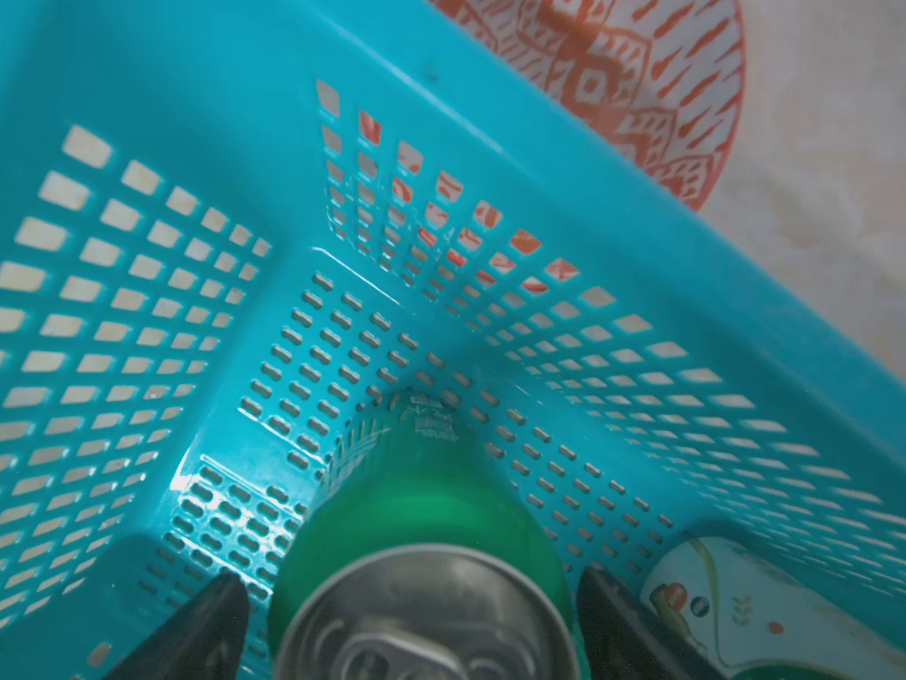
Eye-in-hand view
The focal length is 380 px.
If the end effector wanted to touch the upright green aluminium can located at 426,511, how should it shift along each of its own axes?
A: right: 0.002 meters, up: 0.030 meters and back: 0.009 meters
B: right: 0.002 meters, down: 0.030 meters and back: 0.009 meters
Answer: A
